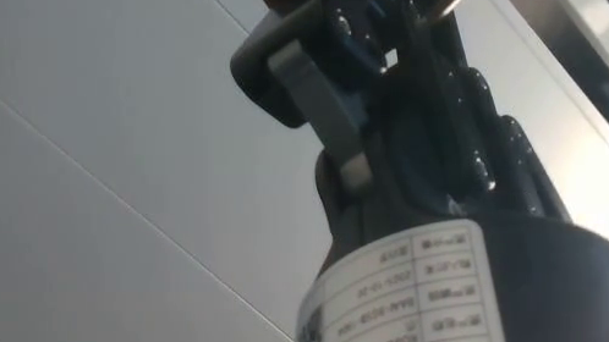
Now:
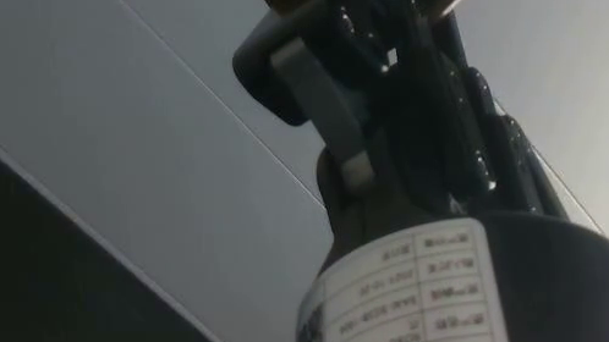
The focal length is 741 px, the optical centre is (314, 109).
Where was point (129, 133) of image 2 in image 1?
[21, 238]
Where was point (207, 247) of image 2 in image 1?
out of view
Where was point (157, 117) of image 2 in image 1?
[49, 218]
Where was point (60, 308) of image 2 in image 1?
out of view
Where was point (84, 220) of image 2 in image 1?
out of view
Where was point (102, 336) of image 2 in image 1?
out of view
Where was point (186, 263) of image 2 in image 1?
out of view
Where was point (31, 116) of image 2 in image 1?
out of view
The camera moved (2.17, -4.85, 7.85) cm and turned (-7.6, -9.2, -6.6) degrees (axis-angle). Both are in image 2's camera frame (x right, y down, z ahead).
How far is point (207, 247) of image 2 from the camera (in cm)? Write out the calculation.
Match in image 1: out of view, so can't triangulate
Depth by eye ~ 155.0 cm
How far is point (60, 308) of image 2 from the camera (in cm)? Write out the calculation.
Match in image 1: out of view, so can't triangulate
Depth by eye ~ 141.4 cm
